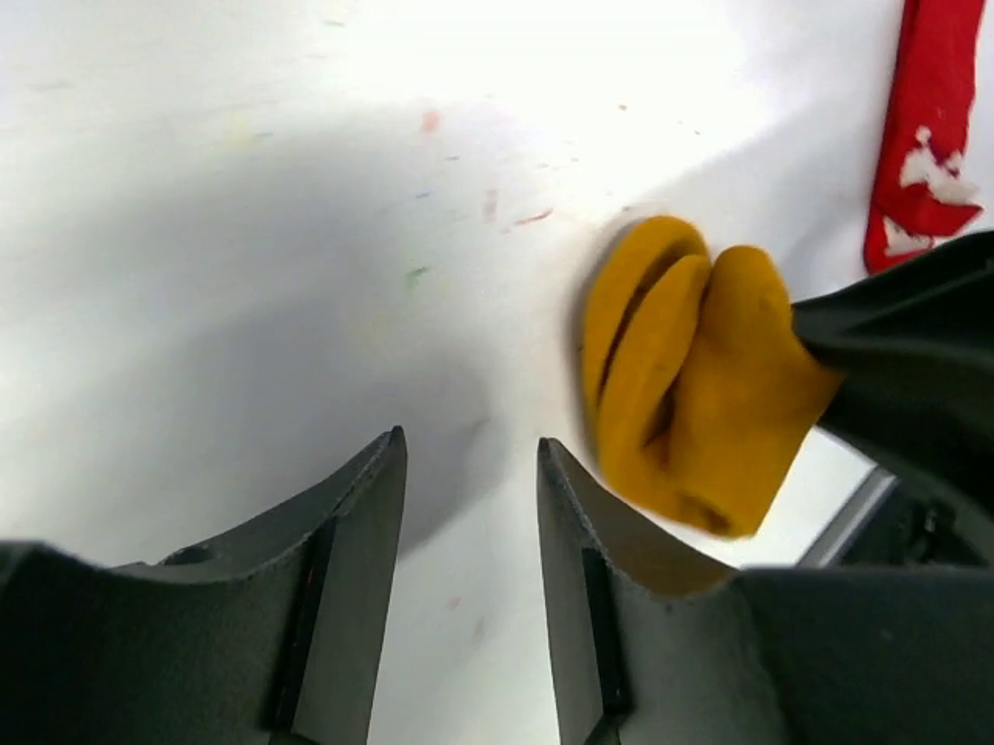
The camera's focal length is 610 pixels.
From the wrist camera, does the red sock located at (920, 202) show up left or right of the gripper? right
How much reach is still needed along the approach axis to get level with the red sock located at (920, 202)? roughly 18.2 cm
